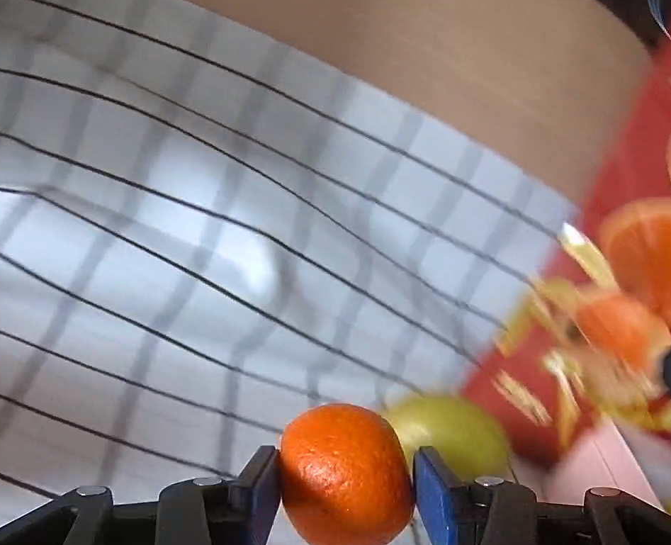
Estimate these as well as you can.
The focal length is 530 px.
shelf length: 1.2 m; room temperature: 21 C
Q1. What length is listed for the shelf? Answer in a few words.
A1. 1.2 m

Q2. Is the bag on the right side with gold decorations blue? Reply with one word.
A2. Red.

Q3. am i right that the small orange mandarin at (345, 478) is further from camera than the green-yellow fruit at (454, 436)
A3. no

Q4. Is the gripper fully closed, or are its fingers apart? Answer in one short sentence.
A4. Its fingers are apart, with an orange fruit between them.

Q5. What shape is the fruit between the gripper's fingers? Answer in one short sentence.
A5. It is round, like a ball.

